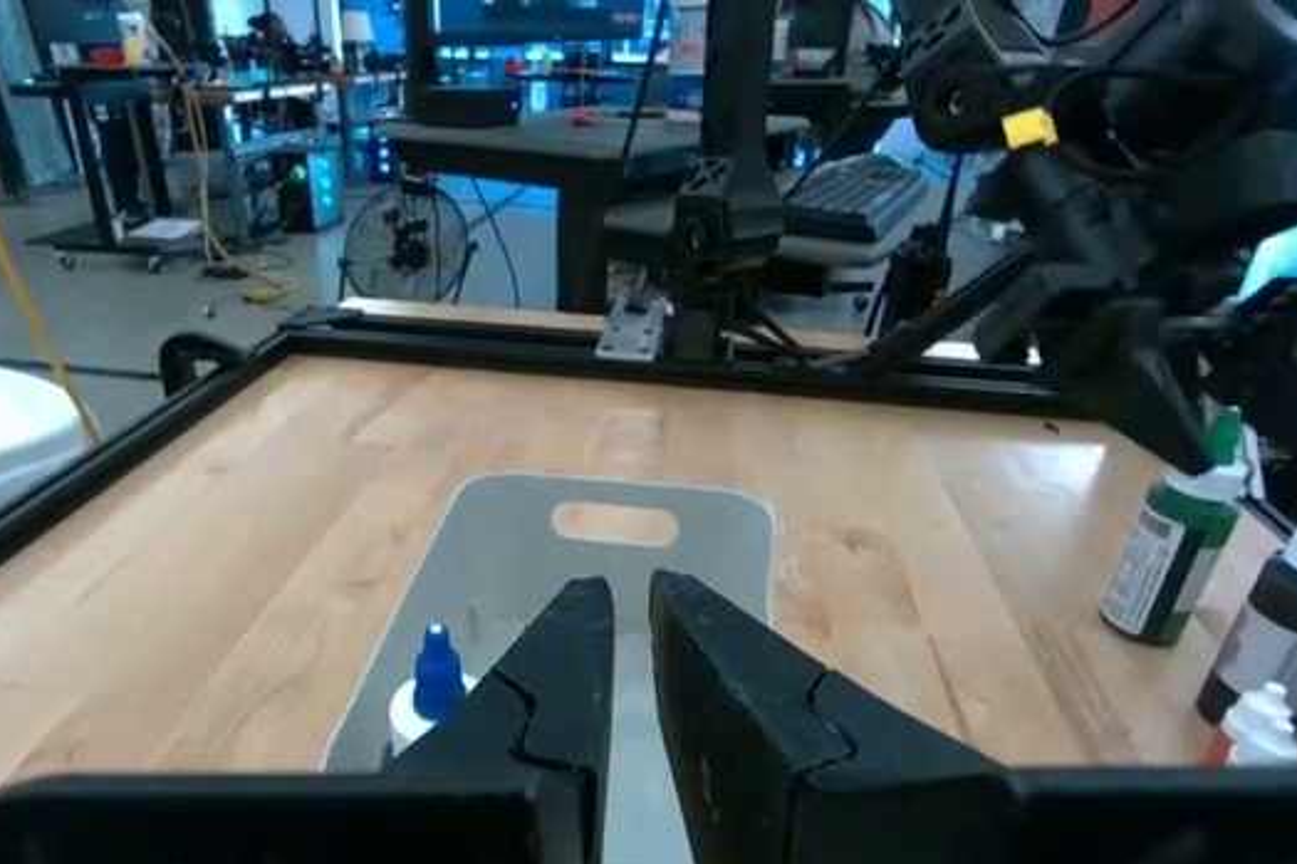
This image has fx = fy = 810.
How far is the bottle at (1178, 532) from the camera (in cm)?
37.6
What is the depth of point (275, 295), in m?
3.62
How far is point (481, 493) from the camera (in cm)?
36.4
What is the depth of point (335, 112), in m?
4.48
